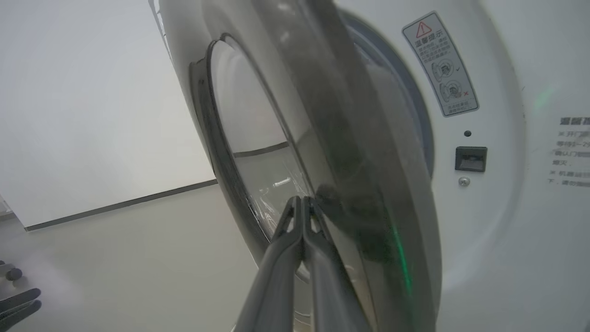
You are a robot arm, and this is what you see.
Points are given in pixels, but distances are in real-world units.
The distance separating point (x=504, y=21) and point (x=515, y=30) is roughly 0.8 cm.
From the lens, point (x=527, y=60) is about 12.4 cm away.
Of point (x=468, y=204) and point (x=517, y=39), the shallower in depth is point (x=517, y=39).
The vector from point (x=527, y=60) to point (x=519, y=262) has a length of 15.0 cm.
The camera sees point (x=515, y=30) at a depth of 12.2 cm.
